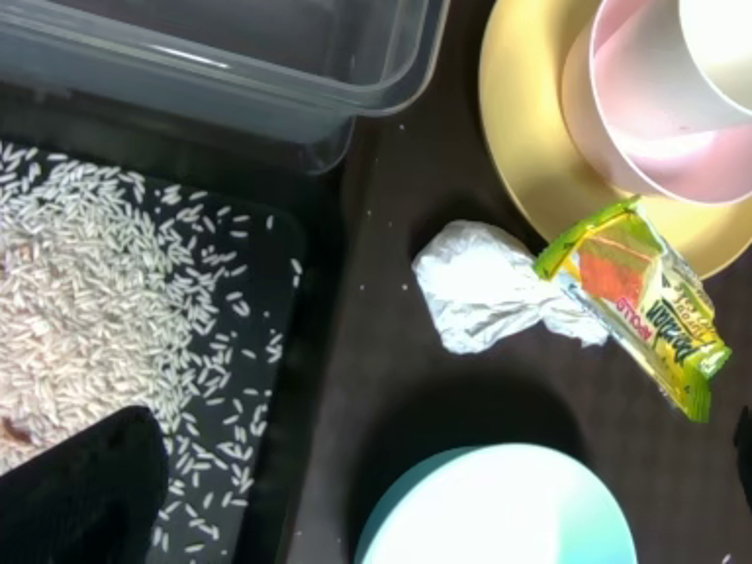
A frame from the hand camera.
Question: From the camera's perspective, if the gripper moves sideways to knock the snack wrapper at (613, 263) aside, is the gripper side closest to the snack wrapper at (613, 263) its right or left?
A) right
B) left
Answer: A) right

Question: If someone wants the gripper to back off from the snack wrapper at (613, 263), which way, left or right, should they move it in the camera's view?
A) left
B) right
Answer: A) left

